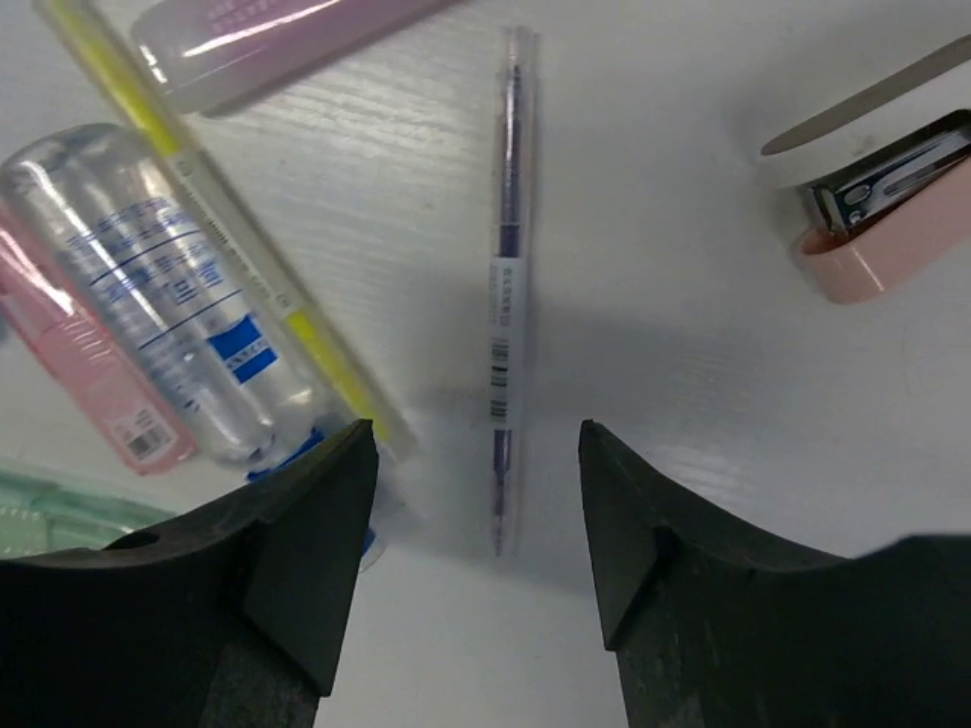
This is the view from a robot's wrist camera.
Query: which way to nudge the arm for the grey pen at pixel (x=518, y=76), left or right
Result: Right for the grey pen at pixel (x=518, y=76).
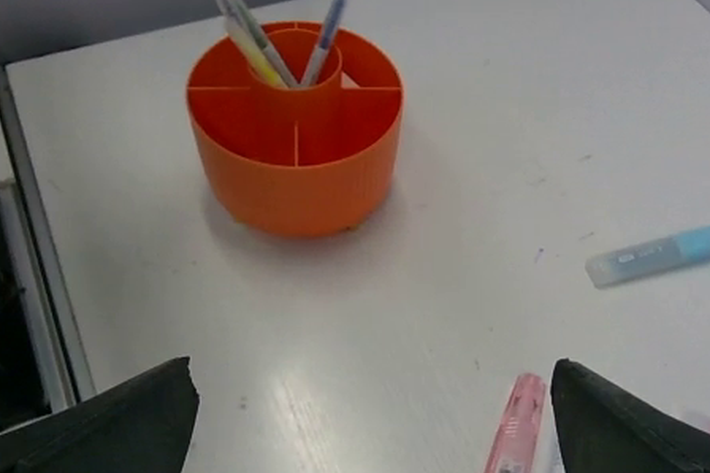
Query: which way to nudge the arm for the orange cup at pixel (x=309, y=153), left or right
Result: Left for the orange cup at pixel (x=309, y=153).
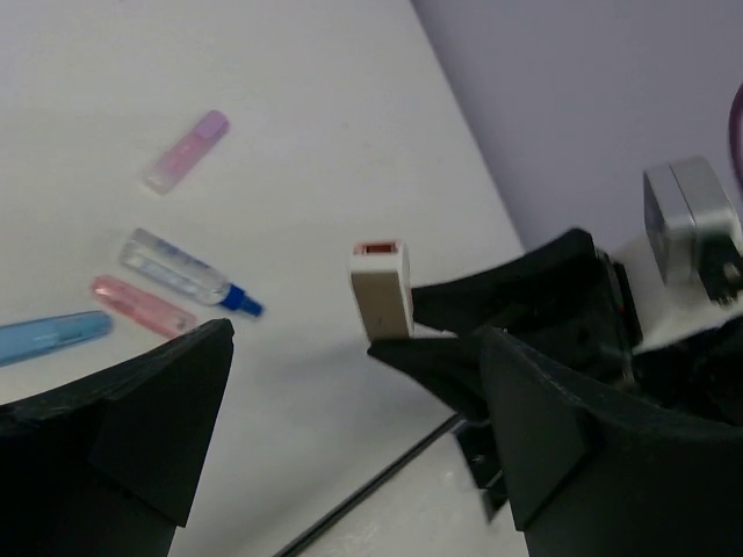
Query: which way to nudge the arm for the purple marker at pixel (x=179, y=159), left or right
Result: Left for the purple marker at pixel (x=179, y=159).
